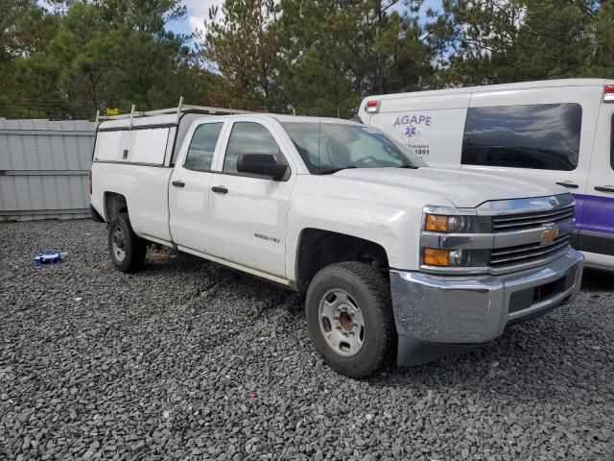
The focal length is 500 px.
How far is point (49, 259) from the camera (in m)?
6.676
